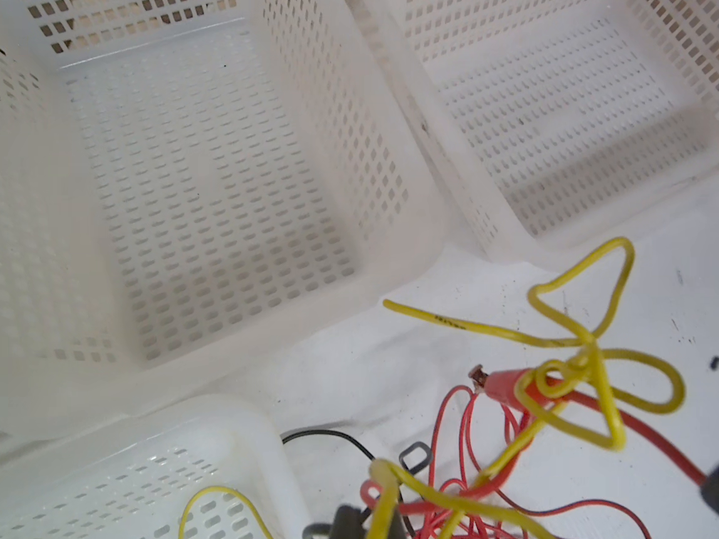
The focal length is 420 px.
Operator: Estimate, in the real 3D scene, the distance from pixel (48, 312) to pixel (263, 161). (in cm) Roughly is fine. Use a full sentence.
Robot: The distance of pixel (48, 312) from pixel (263, 161) is about 19 centimetres.
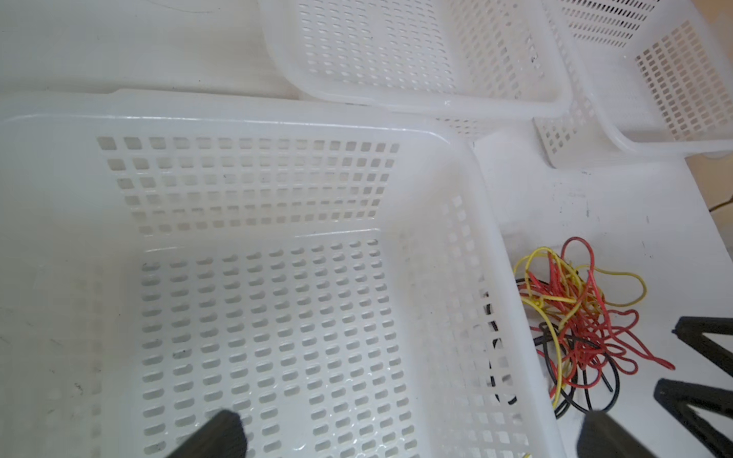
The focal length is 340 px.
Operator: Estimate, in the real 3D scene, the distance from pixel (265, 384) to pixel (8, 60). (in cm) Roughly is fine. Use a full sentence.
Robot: The distance of pixel (265, 384) from pixel (8, 60) is about 28 centimetres.
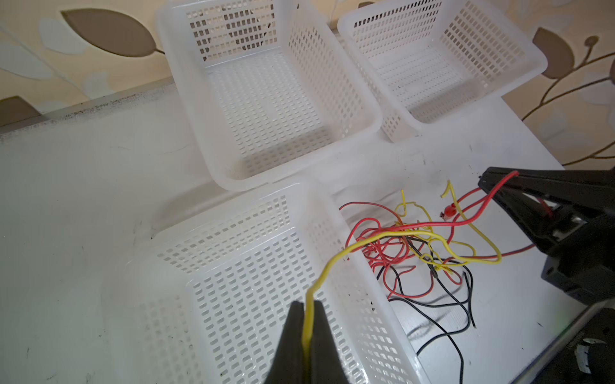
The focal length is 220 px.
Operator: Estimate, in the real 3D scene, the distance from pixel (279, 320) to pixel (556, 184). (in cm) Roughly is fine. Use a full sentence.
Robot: The distance of pixel (279, 320) from pixel (556, 184) is about 33 centimetres.
